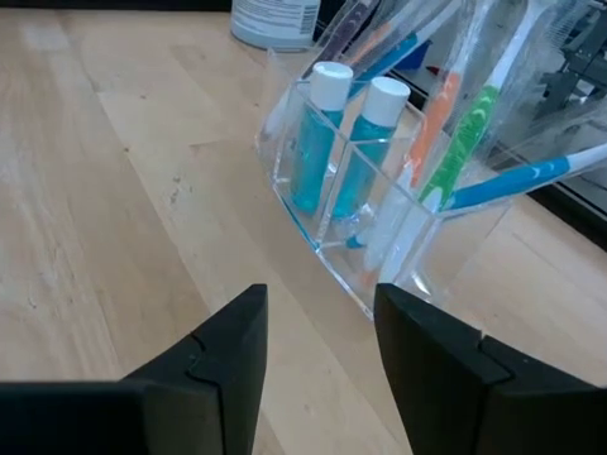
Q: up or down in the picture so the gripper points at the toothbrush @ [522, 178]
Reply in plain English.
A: In my own camera frame, to point at the toothbrush @ [522, 178] I have to go up.
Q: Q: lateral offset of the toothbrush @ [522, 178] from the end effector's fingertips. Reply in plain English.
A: Laterally, the toothbrush @ [522, 178] lies away from the gripper tips by 9.8 cm right.
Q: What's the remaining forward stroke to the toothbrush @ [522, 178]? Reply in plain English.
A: Measured along the approach axis, the fingertips are short of the toothbrush @ [522, 178] by 8.3 cm.
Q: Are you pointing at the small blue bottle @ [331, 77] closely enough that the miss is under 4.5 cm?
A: no
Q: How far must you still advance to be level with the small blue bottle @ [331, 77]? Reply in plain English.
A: Looking down the gripper's axis, the fingertips are behind the small blue bottle @ [331, 77] by 13.7 cm.
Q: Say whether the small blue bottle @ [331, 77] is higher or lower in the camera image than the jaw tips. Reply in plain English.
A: In the camera image, the small blue bottle @ [331, 77] appears higher than the jaw tips.
